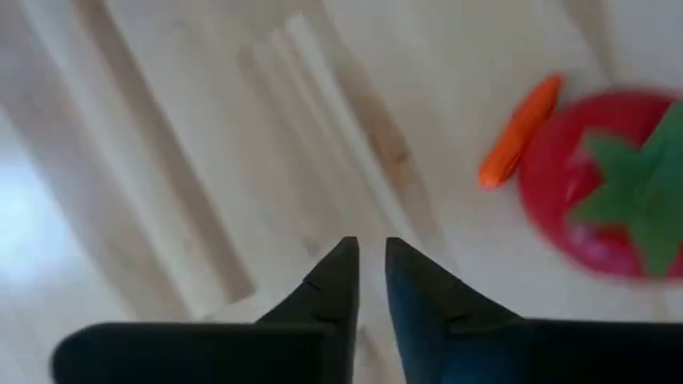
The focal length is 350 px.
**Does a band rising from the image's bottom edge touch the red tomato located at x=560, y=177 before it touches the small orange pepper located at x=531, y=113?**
yes

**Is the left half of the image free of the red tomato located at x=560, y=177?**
yes

